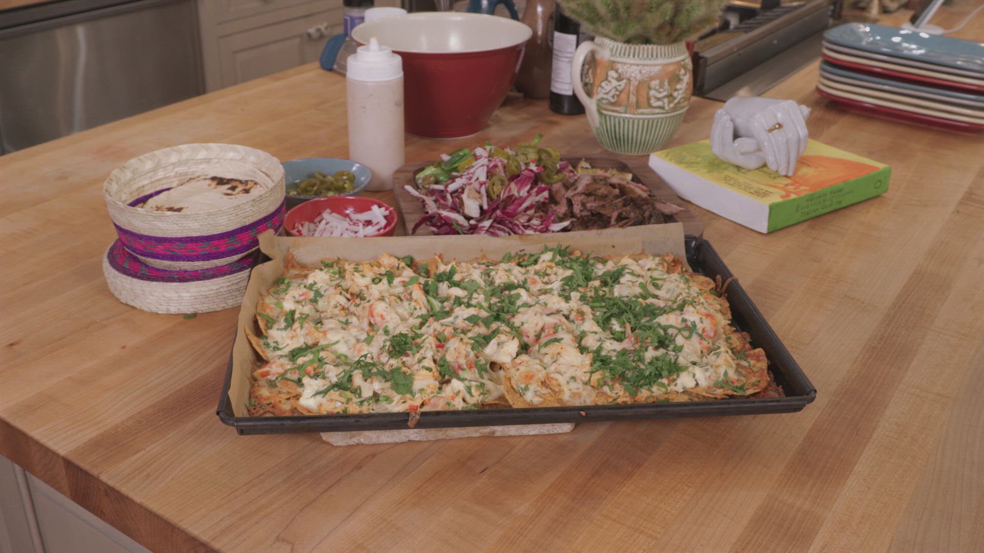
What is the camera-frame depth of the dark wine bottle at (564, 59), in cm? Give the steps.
Opposite edges: (559, 4), (559, 114)
Physical size parallel to the image plane ≈ 25.2 cm
Size in the image = 114 - 4 = 110 px
Focal length ≈ 820 px
Depth = focal length × physical size / size in the image = 820 × 25.2 / 110 = 187.9 cm
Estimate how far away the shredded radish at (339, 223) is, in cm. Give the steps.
Opposite edges: (292, 230), (387, 220)
Physical size parallel to the image plane ≈ 15.1 cm
Size in the image = √((387 - 292)² + (230 - 220)²) = 96 px
Depth = focal length × physical size / size in the image = 820 × 15.1 / 96 = 129.0 cm
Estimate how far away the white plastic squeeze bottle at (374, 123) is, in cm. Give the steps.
Opposite edges: (373, 38), (378, 190)
Physical size parallel to the image plane ≈ 28.0 cm
Size in the image = √((378 - 373)² + (190 - 38)²) = 152 px
Depth = focal length × physical size / size in the image = 820 × 28.0 / 152 = 151.1 cm
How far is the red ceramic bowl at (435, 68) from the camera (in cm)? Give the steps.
Opposite edges: (351, 36), (532, 36)
Physical size parallel to the image plane ≈ 38.7 cm
Size in the image = 532 - 351 = 181 px
Depth = focal length × physical size / size in the image = 820 × 38.7 / 181 = 175.3 cm
